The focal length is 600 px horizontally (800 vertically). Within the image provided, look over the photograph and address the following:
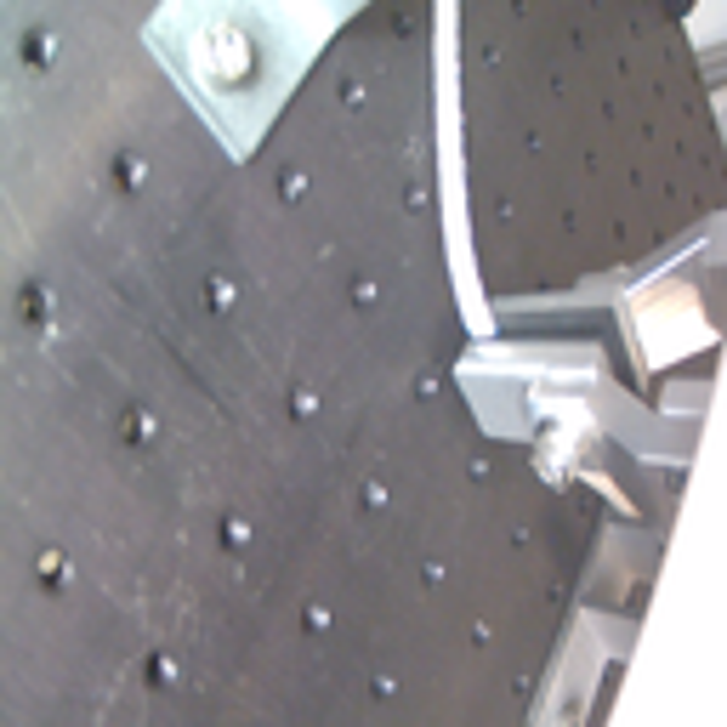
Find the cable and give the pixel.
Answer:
(462, 201)

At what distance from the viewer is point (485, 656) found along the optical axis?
0.156 metres

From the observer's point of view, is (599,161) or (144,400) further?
(599,161)

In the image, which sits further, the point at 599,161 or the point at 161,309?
the point at 599,161

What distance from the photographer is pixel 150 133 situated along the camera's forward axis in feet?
0.341

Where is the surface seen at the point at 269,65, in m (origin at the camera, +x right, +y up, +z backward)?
(-0.018, 0.046, -0.117)

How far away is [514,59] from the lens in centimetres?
17.0

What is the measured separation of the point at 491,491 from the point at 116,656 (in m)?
0.101

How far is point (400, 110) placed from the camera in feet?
0.464

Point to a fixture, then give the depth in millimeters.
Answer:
(247, 53), 112 millimeters

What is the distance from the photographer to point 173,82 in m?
0.106

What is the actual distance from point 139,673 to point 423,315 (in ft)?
0.289

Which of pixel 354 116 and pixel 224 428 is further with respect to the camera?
pixel 354 116

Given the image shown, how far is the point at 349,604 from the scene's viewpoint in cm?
12.9

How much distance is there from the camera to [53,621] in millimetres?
91

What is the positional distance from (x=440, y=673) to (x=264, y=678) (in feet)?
0.169

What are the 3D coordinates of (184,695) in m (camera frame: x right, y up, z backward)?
(-0.033, -0.048, -0.105)

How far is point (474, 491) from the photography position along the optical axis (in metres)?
0.153

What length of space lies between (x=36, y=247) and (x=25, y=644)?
51mm
